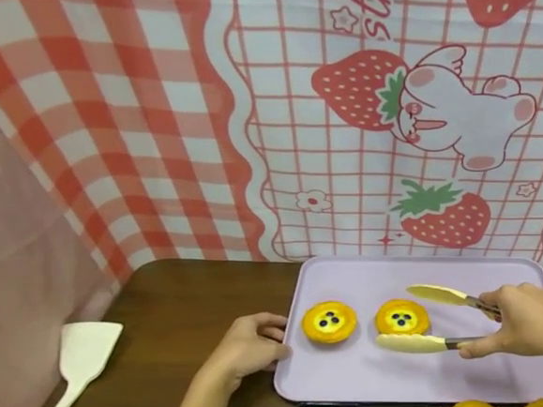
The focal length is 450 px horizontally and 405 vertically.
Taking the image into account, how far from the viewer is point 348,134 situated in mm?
547

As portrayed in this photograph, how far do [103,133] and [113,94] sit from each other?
0.066 meters

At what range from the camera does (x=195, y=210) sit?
0.694 meters

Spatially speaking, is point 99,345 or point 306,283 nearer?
point 99,345

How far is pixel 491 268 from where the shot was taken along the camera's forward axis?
2.122 feet

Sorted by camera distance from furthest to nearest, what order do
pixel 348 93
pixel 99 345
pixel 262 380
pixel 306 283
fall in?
pixel 306 283 → pixel 99 345 → pixel 262 380 → pixel 348 93

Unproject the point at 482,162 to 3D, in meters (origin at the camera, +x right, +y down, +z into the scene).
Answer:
(0.257, -0.060, 0.526)

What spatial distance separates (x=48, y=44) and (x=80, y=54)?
2.8 centimetres

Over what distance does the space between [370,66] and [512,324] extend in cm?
33.0

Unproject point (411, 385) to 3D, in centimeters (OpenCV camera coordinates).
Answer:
(16.4, 24.7, 51.3)

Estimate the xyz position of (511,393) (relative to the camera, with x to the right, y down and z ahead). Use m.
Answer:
(0.279, 0.253, 0.473)

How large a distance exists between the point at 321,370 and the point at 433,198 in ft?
0.953

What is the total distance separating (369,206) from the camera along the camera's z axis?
625 mm

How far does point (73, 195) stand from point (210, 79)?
0.240 metres

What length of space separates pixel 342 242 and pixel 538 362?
338 millimetres

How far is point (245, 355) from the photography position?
0.516 m

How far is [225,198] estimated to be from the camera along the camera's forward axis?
0.664 meters

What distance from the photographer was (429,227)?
628 millimetres

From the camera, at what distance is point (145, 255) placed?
2.553 feet

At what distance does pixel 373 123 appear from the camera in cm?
52.6

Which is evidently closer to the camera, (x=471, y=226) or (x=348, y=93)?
(x=348, y=93)

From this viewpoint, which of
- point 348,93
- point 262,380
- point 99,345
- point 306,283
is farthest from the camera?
point 306,283

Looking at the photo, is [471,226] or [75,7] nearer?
[75,7]
